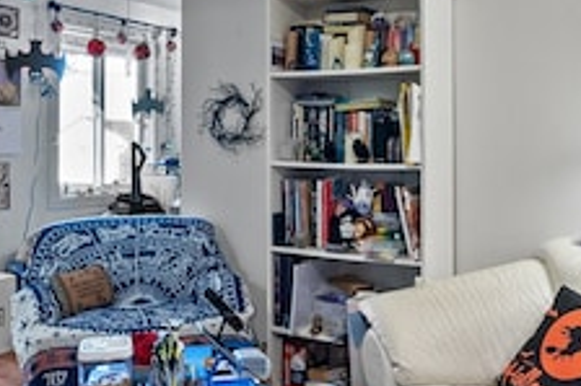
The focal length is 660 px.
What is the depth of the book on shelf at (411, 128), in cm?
260.5
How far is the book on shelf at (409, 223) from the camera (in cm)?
265.6
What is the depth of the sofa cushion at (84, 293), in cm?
301.0
